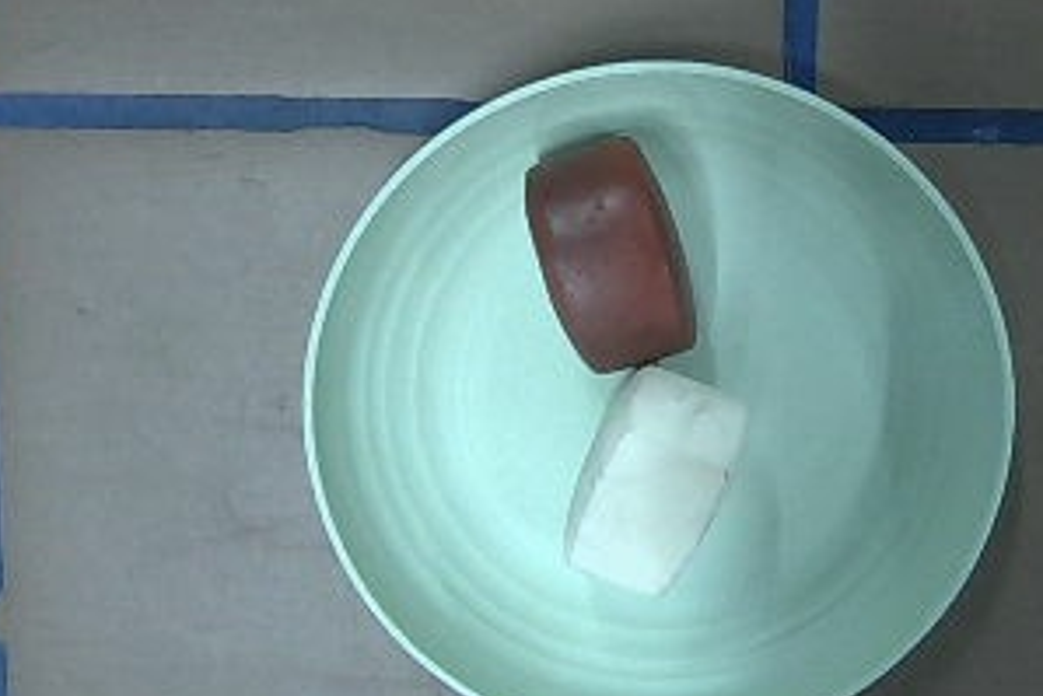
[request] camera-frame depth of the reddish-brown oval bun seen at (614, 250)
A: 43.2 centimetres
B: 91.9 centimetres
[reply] A
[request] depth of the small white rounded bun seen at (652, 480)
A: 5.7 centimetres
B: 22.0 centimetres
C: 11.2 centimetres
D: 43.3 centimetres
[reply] D
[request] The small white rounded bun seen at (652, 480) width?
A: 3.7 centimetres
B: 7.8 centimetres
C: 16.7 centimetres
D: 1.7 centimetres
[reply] A
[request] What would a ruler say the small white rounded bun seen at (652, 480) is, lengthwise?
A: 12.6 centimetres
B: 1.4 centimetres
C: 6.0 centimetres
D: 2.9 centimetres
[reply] C
